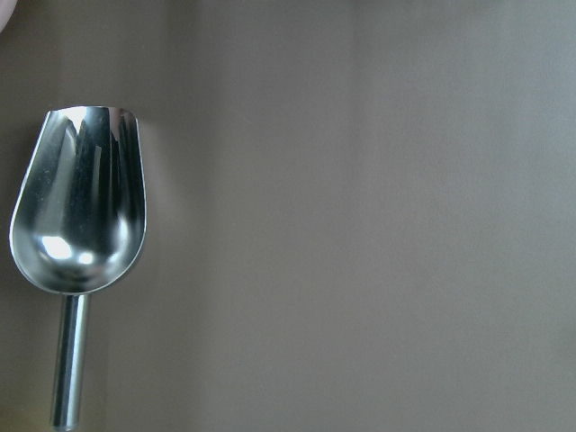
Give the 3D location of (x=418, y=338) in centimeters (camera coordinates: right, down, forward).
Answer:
(11.0, 10.6, 35.4)

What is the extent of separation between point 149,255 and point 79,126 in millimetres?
115

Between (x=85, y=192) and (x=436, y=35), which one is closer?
(x=85, y=192)

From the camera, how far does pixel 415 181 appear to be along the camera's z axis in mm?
349

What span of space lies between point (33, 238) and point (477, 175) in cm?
35.3

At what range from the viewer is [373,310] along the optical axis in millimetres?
352

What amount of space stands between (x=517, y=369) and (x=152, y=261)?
12.79 inches

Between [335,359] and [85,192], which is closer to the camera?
[85,192]

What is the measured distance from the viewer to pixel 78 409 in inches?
11.71

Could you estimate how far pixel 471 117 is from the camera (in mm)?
349

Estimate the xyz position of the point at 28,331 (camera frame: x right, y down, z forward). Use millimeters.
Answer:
(-216, 97, 344)

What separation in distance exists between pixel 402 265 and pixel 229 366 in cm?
16.9

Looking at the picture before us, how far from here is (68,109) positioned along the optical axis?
0.323 m

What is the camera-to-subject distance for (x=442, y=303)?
35.4 cm

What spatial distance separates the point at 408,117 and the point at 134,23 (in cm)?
23.7

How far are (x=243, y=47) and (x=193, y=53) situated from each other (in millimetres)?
41

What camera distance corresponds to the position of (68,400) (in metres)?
0.292

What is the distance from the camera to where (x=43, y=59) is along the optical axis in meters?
0.336

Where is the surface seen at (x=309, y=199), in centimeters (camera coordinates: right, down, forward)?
(1.7, -1.3, 34.7)

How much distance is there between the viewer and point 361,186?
0.348m
